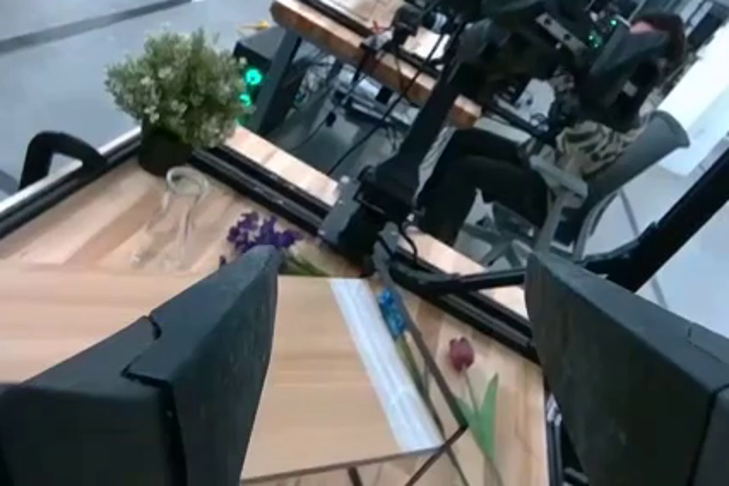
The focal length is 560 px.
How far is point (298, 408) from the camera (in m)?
0.452
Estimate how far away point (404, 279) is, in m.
0.881
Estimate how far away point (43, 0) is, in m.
2.786
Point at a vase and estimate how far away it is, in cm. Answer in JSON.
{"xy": [163, 151], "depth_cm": 78.1}
